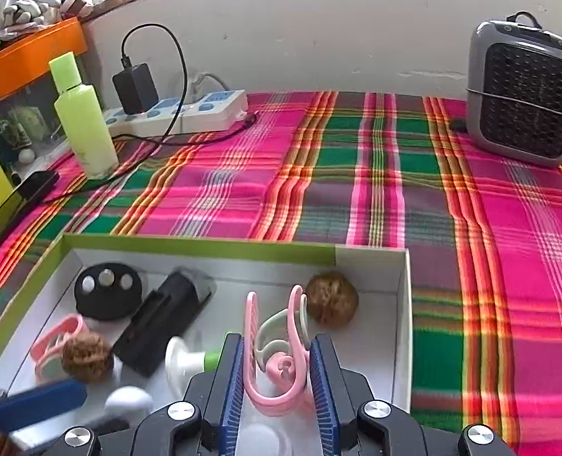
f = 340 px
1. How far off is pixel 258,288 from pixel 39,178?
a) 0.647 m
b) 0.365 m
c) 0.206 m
b
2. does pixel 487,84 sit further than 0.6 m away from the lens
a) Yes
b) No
b
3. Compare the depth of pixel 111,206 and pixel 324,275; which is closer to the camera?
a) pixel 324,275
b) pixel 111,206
a
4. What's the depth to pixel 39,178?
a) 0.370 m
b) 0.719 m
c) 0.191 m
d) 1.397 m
a
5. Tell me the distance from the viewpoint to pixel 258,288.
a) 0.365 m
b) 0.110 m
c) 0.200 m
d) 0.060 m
c
